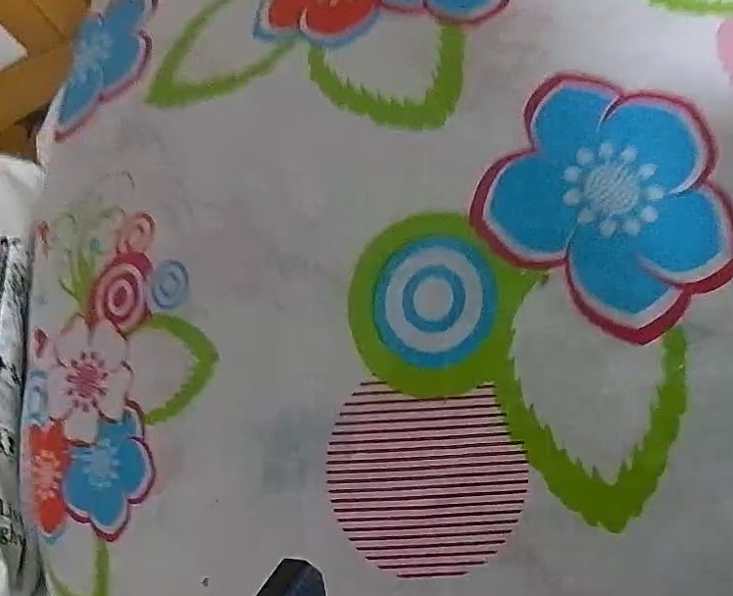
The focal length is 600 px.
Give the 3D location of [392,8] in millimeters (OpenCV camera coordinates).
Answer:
(3, -115, 221)

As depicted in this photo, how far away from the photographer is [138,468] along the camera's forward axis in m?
0.185

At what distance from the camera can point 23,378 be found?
20.8 centimetres

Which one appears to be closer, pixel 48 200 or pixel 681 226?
pixel 681 226

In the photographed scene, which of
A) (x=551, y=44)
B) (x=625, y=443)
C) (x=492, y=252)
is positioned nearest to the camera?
(x=625, y=443)

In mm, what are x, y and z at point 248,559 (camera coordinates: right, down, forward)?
(-39, 75, 168)

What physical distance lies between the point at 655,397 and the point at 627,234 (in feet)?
0.169

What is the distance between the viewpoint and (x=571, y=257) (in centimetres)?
17.4

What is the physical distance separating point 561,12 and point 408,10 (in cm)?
5.9

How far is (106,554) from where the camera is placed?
179mm

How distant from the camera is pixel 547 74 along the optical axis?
0.646ft

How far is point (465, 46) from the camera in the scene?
208mm

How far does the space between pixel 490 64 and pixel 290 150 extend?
7.6cm

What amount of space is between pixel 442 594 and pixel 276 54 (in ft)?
0.659

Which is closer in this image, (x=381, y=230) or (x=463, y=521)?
(x=463, y=521)

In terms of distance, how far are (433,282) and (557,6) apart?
0.123 m

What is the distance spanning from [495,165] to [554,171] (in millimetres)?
19

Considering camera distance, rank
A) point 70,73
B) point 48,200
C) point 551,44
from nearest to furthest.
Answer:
point 551,44
point 48,200
point 70,73

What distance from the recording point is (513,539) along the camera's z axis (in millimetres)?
153

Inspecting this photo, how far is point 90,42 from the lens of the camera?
26.0 centimetres

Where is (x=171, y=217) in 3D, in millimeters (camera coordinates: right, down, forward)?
(-71, -31, 211)

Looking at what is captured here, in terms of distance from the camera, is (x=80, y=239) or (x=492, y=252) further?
(x=80, y=239)

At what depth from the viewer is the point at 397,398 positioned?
173mm
